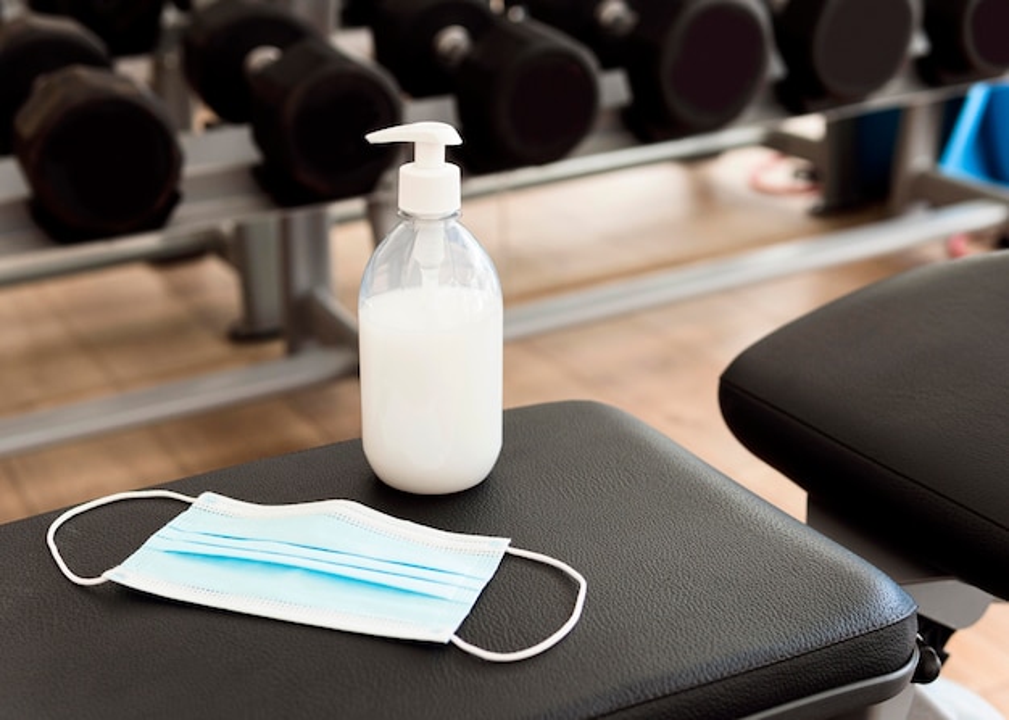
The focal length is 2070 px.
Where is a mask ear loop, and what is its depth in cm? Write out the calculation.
Position in the image: (91, 508)
Edges: (53, 556), (170, 490)
Size in pixels = √((170 − 53)² + (556 − 490)²) = 134 px
Actual size ≈ 7.2 cm
Depth = focal length × actual size ÷ size in pixels = 2070 × 7.2 ÷ 134 = 111.2 cm
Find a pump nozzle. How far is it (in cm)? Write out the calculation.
Position in the image: (426, 168)
Edges: (413, 123), (440, 216)
Size in pixels = √((440 − 413)² + (216 − 123)²) = 97 px
Actual size ≈ 5.1 cm
Depth = focal length × actual size ÷ size in pixels = 2070 × 5.1 ÷ 97 = 108.8 cm
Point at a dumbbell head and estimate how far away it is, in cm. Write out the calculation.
Position in the image: (97, 155)
Edges: (49, 74), (142, 229)
Size in pixels = √((142 − 49)² + (229 − 74)²) = 181 px
Actual size ≈ 15.3 cm
Depth = focal length × actual size ÷ size in pixels = 2070 × 15.3 ÷ 181 = 175.0 cm
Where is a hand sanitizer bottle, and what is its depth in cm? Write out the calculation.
Position in the image: (429, 332)
Edges: (426, 123), (432, 493)
Size in pixels = √((432 − 426)² + (493 − 123)²) = 370 px
Actual size ≈ 20.1 cm
Depth = focal length × actual size ÷ size in pixels = 2070 × 20.1 ÷ 370 = 112.5 cm
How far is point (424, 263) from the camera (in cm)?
112.6
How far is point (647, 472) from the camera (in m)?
1.16
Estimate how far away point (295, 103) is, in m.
1.82
